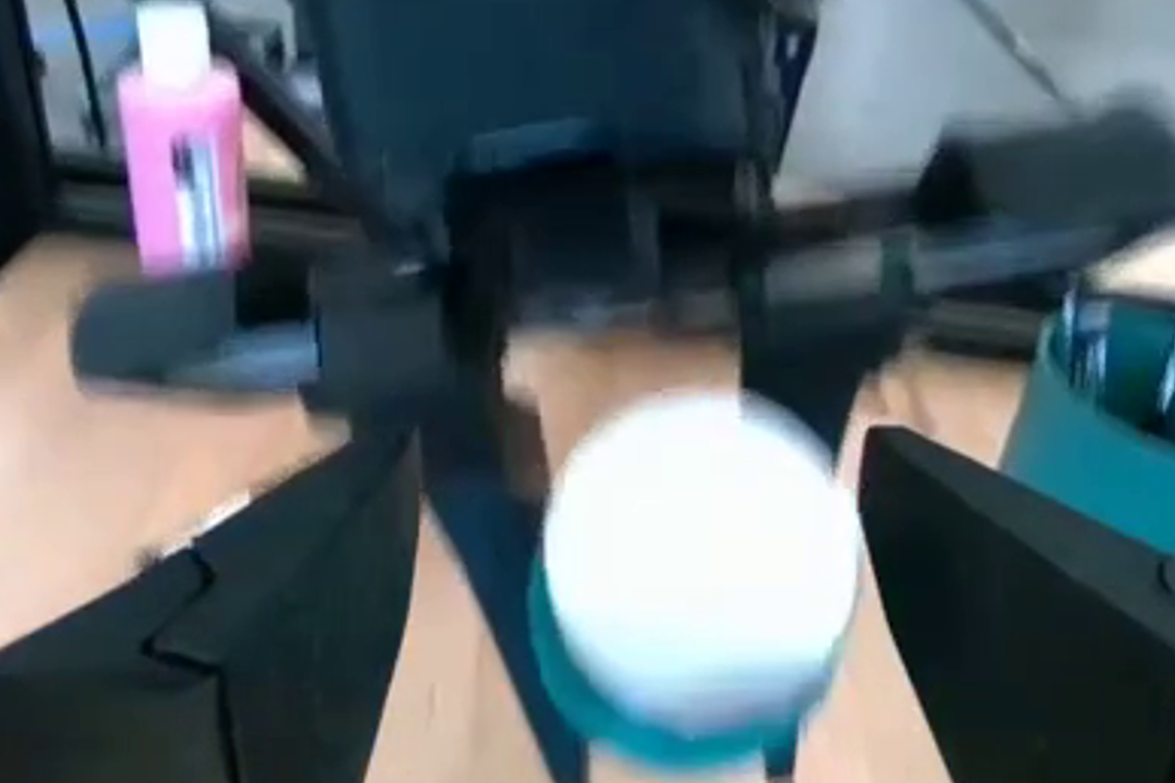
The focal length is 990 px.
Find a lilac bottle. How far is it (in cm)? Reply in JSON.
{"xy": [183, 89], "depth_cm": 40.7}
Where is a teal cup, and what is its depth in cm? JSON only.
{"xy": [1161, 477], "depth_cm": 31.5}
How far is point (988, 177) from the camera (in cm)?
14.9
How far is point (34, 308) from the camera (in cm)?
50.0
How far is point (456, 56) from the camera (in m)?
0.108
